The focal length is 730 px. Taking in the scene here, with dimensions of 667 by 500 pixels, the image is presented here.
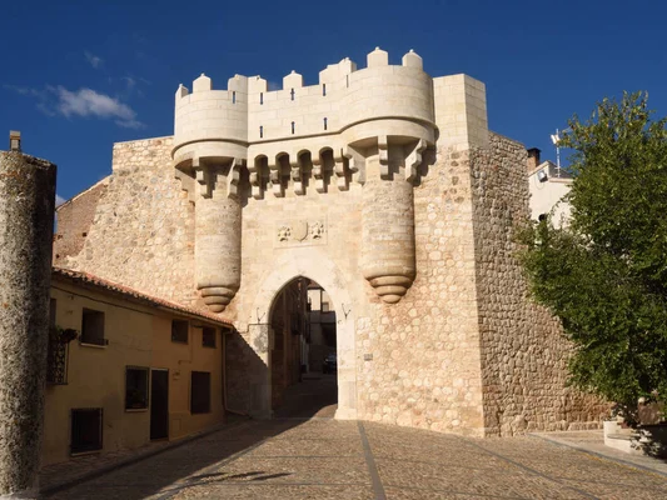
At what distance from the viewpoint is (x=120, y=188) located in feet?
67.6

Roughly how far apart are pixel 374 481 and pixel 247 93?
40.3 ft

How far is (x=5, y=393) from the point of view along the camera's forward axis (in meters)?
7.17

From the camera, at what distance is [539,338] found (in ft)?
59.7

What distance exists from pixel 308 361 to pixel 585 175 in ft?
87.5

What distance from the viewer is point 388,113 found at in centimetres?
1747

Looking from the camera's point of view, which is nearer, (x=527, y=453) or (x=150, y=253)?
(x=527, y=453)

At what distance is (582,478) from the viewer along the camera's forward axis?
36.3ft

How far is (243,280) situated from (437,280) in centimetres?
508

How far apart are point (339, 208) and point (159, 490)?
10.6 metres

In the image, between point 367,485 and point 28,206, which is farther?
point 367,485

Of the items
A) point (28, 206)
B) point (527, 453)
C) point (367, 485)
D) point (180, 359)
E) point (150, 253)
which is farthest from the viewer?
point (150, 253)

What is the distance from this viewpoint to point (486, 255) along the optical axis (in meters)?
17.6

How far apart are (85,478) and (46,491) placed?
3.84ft

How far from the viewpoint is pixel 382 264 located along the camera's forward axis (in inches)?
687

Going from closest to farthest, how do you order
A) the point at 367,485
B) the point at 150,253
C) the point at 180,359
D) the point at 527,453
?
the point at 367,485
the point at 527,453
the point at 180,359
the point at 150,253

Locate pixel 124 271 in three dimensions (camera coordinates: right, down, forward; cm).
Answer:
(-580, 61, 2021)

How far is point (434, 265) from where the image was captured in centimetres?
1758

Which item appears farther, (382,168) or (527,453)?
(382,168)

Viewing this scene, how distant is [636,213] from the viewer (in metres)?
13.1

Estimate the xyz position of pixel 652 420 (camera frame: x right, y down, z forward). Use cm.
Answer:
(727, 389, 1678)

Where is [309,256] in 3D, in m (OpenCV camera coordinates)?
(-0.61, 0.18, 18.71)

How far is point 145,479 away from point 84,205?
12644 millimetres
